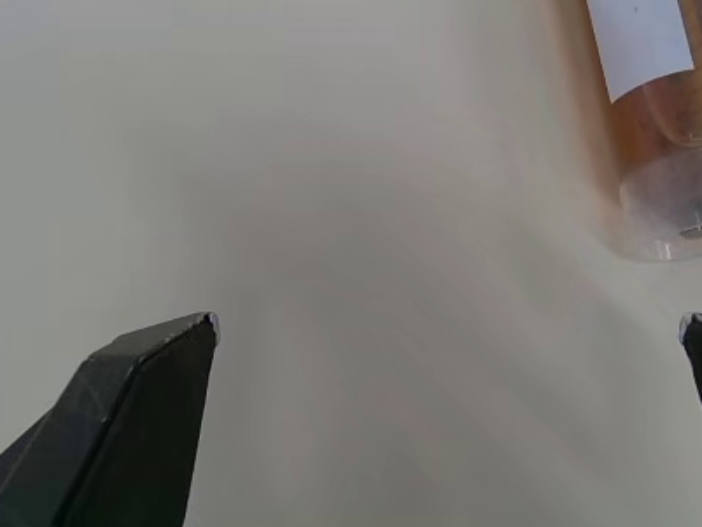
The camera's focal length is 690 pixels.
[INFO] distance camera to point (643, 74): 134 millimetres
[INFO] camera range to point (538, 69): 163 millimetres
[INFO] real distance point (620, 284) to point (510, 330): 26 millimetres
[INFO] spatial distance point (547, 130) to point (538, 69): 16 millimetres
[INFO] farther from viewpoint point (547, 130) vs point (683, 163): point (547, 130)
[INFO] point (664, 231) distance to camera: 136 millimetres
[INFO] estimated 3D distance, point (683, 163) to point (643, 74): 19 millimetres
[INFO] point (620, 284) range from camera: 144 millimetres
